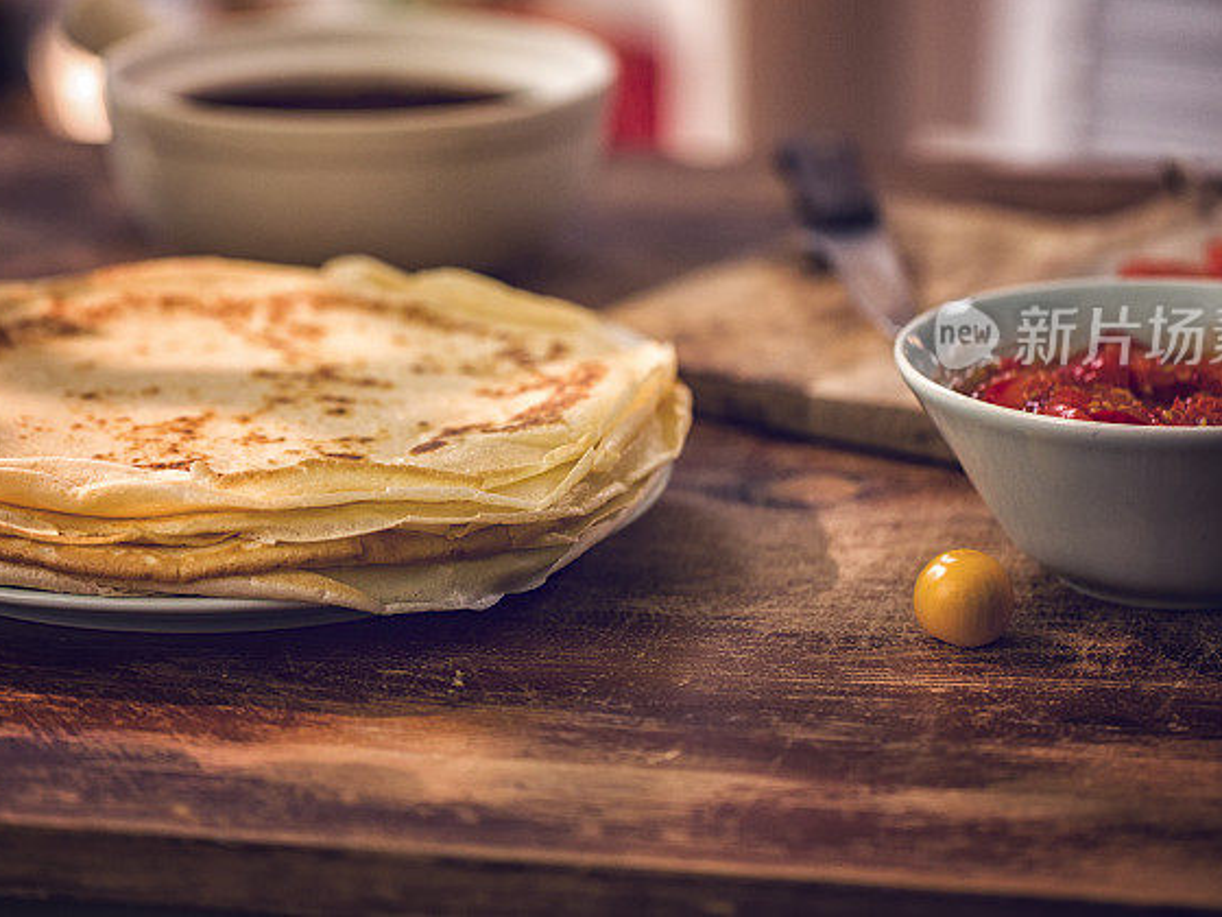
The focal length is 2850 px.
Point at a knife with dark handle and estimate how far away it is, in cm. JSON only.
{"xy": [847, 228], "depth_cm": 92.4}
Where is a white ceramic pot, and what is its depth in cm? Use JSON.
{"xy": [361, 153], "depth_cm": 90.1}
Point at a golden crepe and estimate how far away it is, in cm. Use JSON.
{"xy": [223, 435], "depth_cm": 72.1}
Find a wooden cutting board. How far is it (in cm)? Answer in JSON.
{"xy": [839, 359], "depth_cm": 83.7}
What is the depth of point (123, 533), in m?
0.668
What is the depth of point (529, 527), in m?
0.686
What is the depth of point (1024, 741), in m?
0.647
